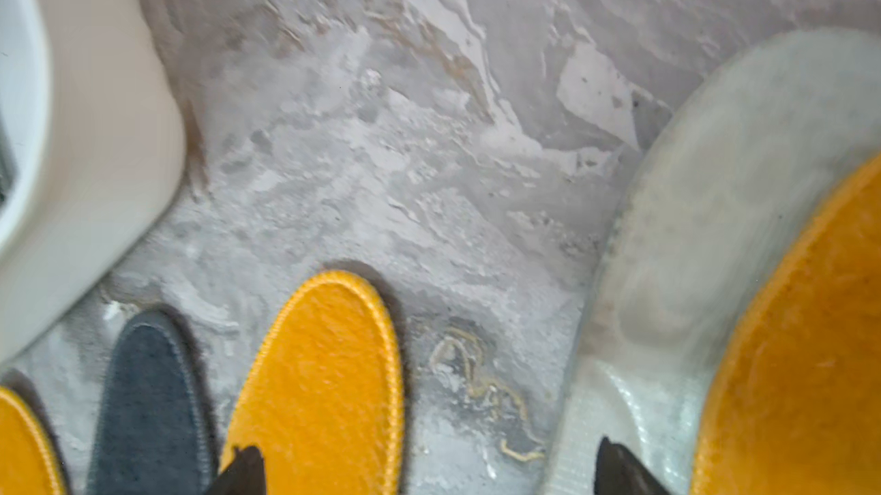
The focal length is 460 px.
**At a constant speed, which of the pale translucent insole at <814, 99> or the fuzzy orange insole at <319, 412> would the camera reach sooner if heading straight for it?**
The pale translucent insole.

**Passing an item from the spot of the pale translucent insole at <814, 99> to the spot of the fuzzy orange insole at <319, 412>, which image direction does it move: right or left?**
Left.

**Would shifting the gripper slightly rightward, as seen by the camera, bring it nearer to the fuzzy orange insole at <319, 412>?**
No.

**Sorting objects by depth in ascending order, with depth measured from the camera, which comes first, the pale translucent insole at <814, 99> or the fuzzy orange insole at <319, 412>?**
The pale translucent insole.

